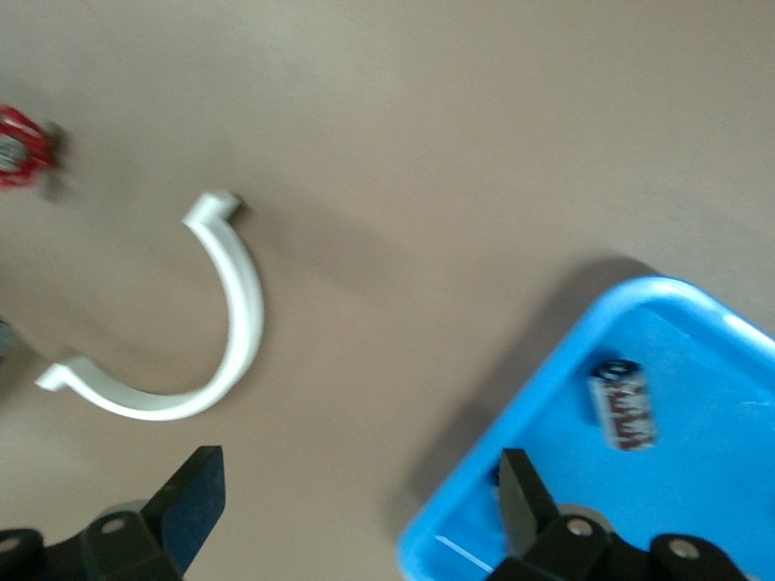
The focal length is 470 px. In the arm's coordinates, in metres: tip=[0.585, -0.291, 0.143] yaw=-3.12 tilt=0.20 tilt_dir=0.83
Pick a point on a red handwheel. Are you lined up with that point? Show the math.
Red handwheel: pixel (26, 144)
Where the gripper would land: (406, 339)
Offset right in the picture ≈ -0.235 m
Offset up in the picture ≈ 0.128 m
Picture right, in the arm's axes = (cos(yaw), sin(yaw)) = (cos(-3.12), sin(-3.12)) = (-1.000, -0.022)
Picture up, in the arm's axes = (-sin(yaw), cos(yaw)) = (0.022, -1.000)
Move = offset right × picture right + offset up × picture up = -0.235 × (-1.000, -0.022) + 0.128 × (0.022, -1.000) = (0.238, -0.123) m
Goal = tip + move = (0.585, -0.291) + (0.238, -0.123) = (0.823, -0.414) m
Distance to move = √(0.238² + (-0.123)²) = 0.268 m
Lined up (within 0.02 m)? 0.268 ≥ 0.02, so no
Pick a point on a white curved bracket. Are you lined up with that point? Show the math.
White curved bracket: pixel (79, 374)
Where the gripper would land: (406, 339)
Offset right in the picture ≈ -0.232 m
Offset up in the picture ≈ -0.027 m
Picture right, in the arm's axes = (cos(yaw), sin(yaw)) = (cos(-3.12), sin(-3.12)) = (-1.000, -0.022)
Picture up, in the arm's axes = (-sin(yaw), cos(yaw)) = (0.022, -1.000)
Move = offset right × picture right + offset up × picture up = -0.232 × (-1.000, -0.022) + (-0.027) × (0.022, -1.000) = (0.231, 0.032) m
Goal = tip + move = (0.585, -0.291) + (0.231, 0.032) = (0.816, -0.259) m
Distance to move = √(0.231² + 0.032²) = 0.233 m
Lined up (within 0.02 m)? 0.233 ≥ 0.02, so no
